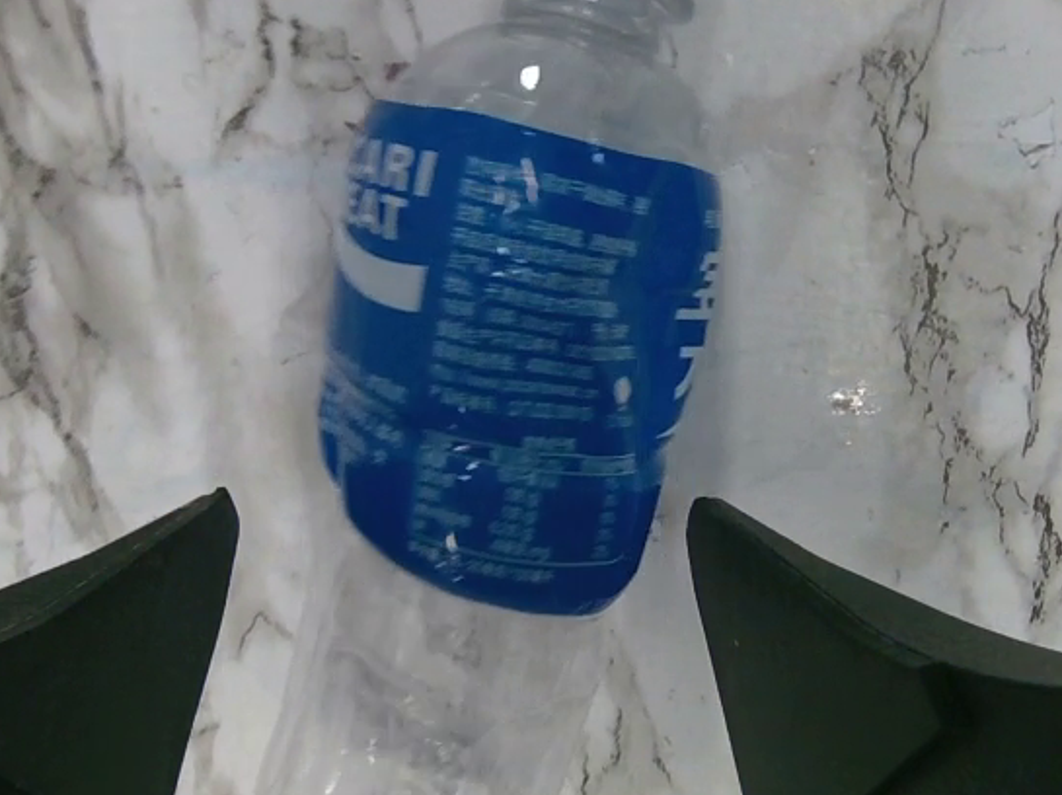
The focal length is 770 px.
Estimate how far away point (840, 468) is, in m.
0.164
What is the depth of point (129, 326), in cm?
18.1
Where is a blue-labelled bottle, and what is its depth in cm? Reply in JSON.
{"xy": [525, 244], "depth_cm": 10.0}
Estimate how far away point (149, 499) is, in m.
0.195
